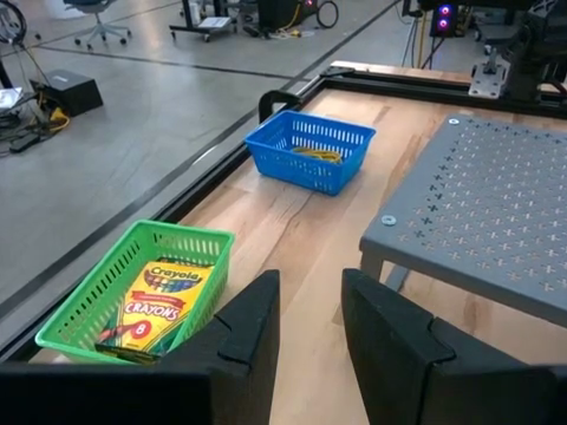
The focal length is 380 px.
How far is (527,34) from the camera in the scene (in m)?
0.60

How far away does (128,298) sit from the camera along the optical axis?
1.131ft

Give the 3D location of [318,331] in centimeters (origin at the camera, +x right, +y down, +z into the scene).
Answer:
(3.2, 10.8, 34.7)

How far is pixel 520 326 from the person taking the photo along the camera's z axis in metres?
0.34

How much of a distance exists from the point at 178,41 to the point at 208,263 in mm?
4621

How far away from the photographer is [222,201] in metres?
0.51

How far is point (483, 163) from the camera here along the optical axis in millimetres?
302

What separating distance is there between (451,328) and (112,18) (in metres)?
6.17

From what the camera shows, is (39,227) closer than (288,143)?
No

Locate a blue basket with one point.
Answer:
(312, 150)

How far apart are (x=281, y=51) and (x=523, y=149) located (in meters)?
3.96

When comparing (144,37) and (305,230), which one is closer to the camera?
(305,230)

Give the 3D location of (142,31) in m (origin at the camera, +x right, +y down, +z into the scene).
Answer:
(-1.787, -2.293, 4.795)

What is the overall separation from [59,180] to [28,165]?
0.34 m

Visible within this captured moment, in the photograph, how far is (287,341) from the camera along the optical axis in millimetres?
340

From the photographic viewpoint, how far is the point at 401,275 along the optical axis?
392 mm

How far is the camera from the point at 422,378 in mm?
61

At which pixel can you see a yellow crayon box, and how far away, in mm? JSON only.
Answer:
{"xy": [158, 302], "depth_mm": 339}

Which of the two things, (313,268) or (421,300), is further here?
(313,268)
